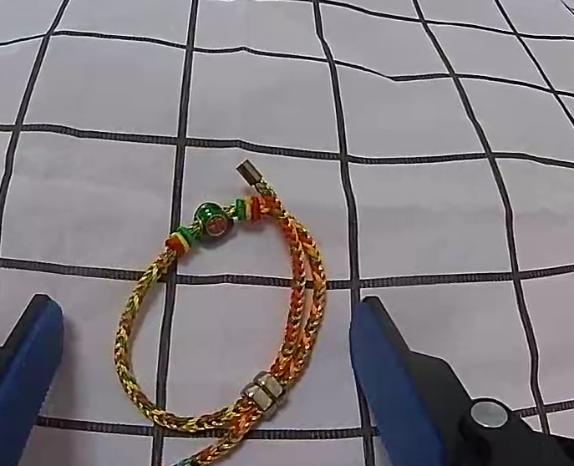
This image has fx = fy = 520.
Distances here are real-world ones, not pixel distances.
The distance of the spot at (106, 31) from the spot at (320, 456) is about 0.145 m.
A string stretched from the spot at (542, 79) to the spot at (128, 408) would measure 0.184 m.
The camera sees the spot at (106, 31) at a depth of 0.157 m.
